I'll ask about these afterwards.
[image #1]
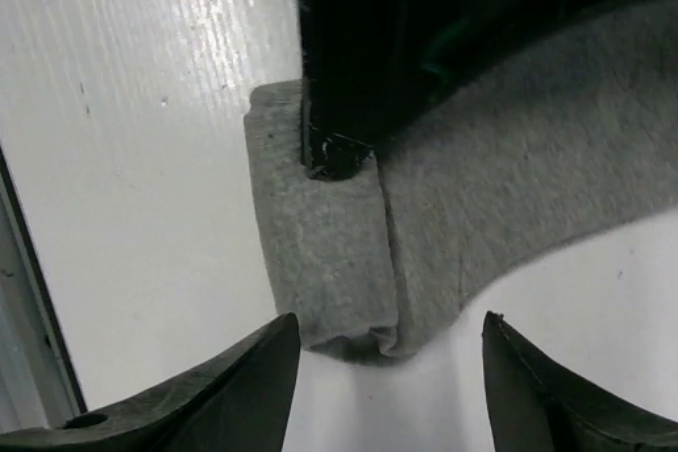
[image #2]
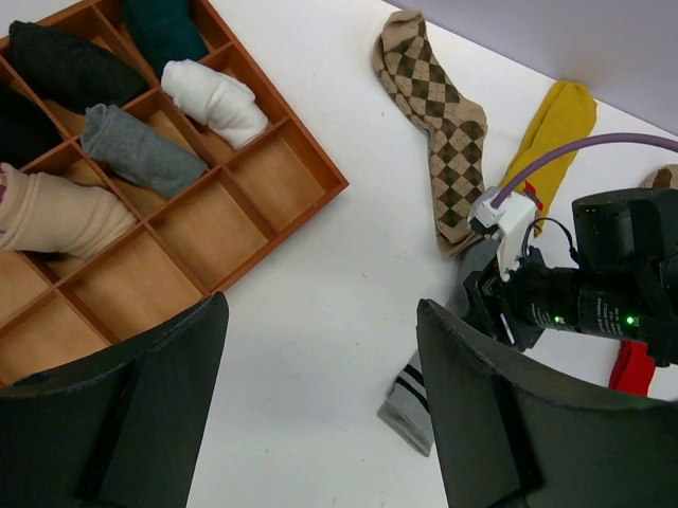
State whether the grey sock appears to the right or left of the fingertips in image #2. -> left
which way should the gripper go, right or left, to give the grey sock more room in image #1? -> left
